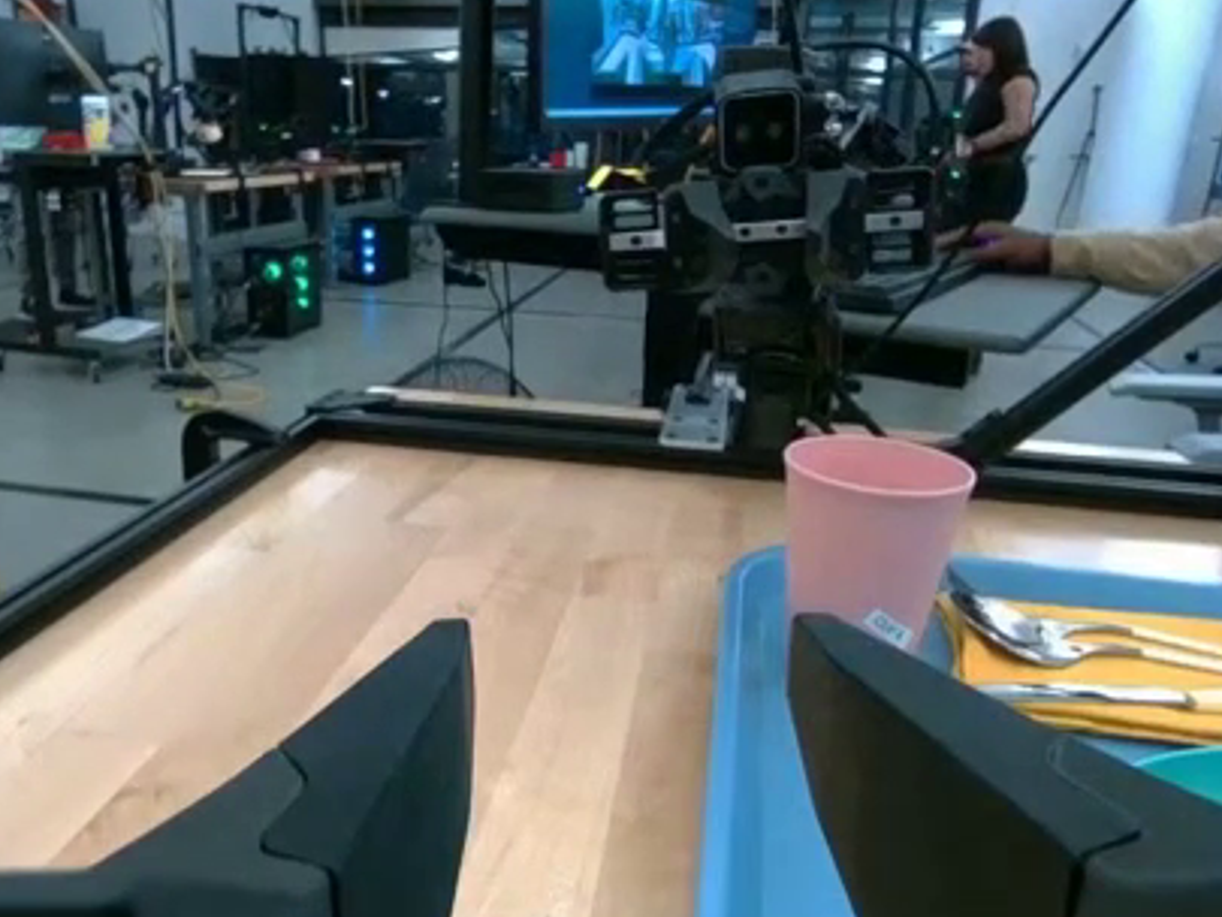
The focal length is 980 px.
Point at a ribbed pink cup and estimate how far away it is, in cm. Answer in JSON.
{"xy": [864, 556], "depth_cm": 42.1}
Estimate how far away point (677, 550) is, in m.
0.619
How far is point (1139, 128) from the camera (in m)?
4.249
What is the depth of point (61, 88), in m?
4.116
